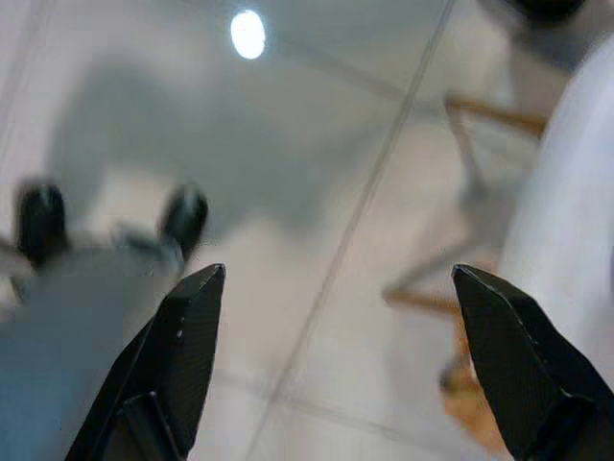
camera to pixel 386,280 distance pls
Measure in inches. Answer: About 27.2 in
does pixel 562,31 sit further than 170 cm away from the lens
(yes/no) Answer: No
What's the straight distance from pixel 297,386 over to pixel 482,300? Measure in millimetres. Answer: About 681 mm
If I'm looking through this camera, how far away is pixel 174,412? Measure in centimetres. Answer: About 7.5 cm
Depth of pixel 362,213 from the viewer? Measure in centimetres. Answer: About 67.5 cm
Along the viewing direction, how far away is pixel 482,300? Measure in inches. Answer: About 3.8 in
